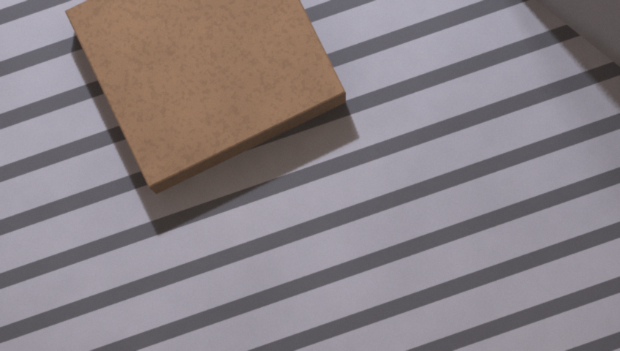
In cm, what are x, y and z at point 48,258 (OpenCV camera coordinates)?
(-15.3, 4.8, 96.0)

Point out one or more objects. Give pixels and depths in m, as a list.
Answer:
- box (204, 77): 0.932 m

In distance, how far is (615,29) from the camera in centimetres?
90.5

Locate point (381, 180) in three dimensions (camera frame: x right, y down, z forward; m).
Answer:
(0.042, 0.003, 0.960)

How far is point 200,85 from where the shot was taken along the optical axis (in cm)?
93.1

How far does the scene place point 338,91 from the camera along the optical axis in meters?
0.929

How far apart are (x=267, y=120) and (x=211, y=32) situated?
0.060 metres

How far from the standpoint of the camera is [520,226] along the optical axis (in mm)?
955

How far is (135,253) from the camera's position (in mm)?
959

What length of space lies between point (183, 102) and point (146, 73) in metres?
0.027

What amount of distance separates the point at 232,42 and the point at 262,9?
0.083 ft

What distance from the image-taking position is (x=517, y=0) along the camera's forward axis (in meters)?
0.970

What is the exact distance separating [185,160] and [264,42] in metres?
0.080

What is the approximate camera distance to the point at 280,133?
962 millimetres

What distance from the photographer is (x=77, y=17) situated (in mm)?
937
